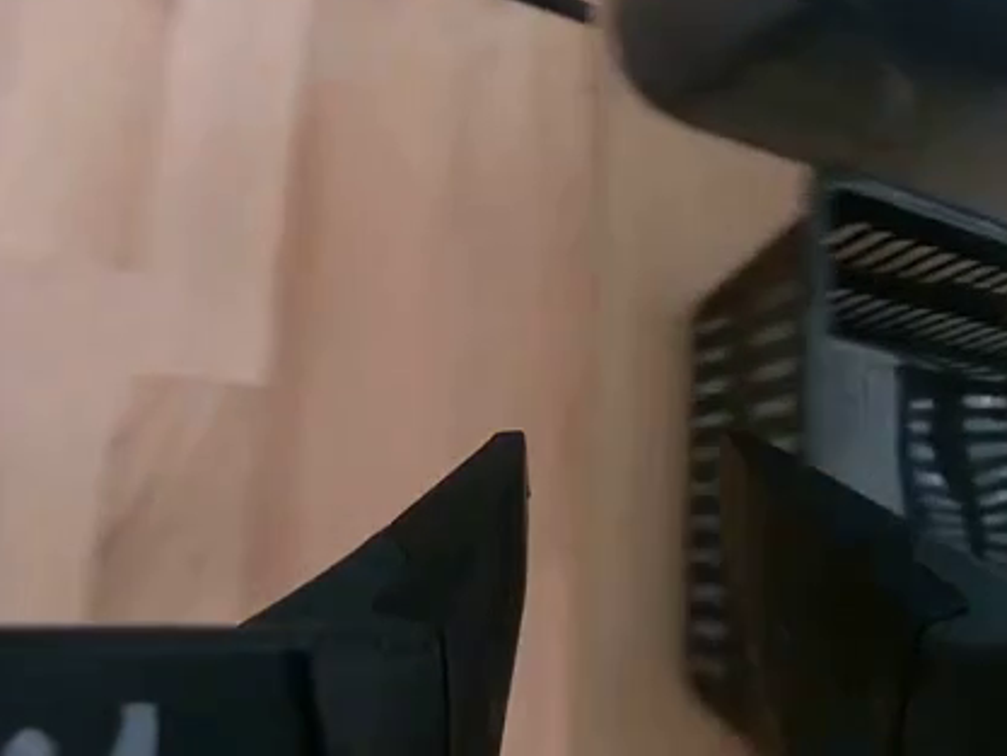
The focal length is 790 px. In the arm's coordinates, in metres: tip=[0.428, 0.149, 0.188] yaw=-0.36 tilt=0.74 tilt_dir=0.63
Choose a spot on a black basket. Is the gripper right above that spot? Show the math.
Black basket: pixel (996, 378)
Spot straight below the gripper: (338, 491)
Offset right in the picture ≈ 0.174 m
Offset up in the picture ≈ 0.035 m
Picture right, in the arm's axes = (cos(yaw), sin(yaw)) = (cos(-0.36), sin(-0.36)) = (0.936, -0.352)
Picture up, in the arm's axes = (-sin(yaw), cos(yaw)) = (0.352, 0.936)
Move = offset right · picture right + offset up · picture up = 0.174 · (0.936, -0.352) + 0.035 · (0.352, 0.936) = (0.175, -0.028) m
New position = tip + move = (0.428, 0.149) + (0.175, -0.028) = (0.603, 0.121) m
Distance to move = √(0.175² + (-0.028)²) = 0.177 m
Lined up (within 0.02 m)? 0.177 ≥ 0.02, so no
